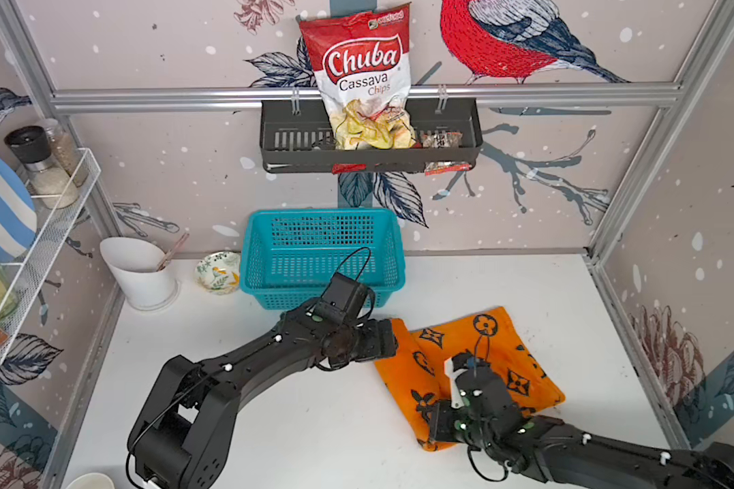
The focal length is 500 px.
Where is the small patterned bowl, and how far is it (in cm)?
(219, 273), 118.9 cm
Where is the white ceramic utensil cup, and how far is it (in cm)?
(141, 267), 110.8 cm
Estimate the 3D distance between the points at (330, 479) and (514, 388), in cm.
40.3
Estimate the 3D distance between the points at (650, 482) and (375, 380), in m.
0.55
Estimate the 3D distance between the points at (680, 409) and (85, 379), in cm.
123.9
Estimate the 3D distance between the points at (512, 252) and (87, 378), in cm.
105.3
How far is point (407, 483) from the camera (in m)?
0.88
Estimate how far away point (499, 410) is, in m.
0.70
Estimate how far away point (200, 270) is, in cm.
115.5
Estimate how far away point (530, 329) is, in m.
1.09
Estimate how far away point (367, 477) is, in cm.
88.8
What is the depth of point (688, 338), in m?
0.97
